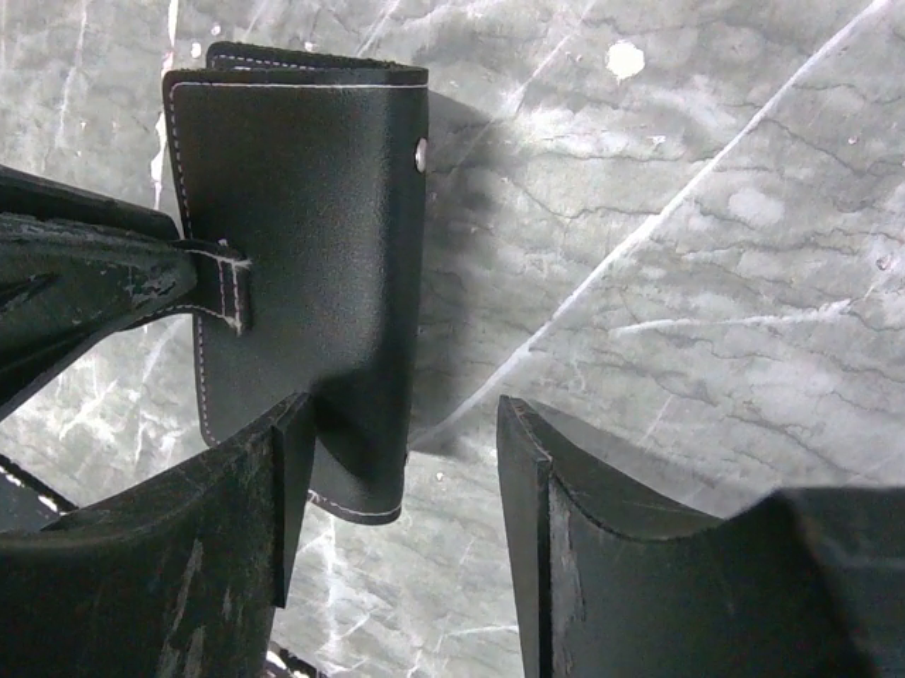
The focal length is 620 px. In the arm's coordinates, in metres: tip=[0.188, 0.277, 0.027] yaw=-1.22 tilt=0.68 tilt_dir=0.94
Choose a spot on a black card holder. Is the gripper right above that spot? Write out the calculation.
Black card holder: pixel (296, 123)
Where the gripper would land: (405, 412)
Offset right in the image ~ -0.019 m
Offset up in the image ~ 0.067 m
Image right, in the arm's axes = (cos(yaw), sin(yaw)) = (cos(-1.22), sin(-1.22)) = (0.344, -0.939)
Image up, in the arm's axes = (-sin(yaw), cos(yaw)) = (0.939, 0.344)
Move = offset right * image right + offset up * image up = -0.019 * (0.344, -0.939) + 0.067 * (0.939, 0.344) = (0.056, 0.041) m
Target = tip + move = (0.188, 0.277) + (0.056, 0.041) = (0.244, 0.318) m
Length of the move = sqrt(0.056**2 + 0.041**2) = 0.069 m
Lined up (within 0.02 m)? 0.069 >= 0.02, so no
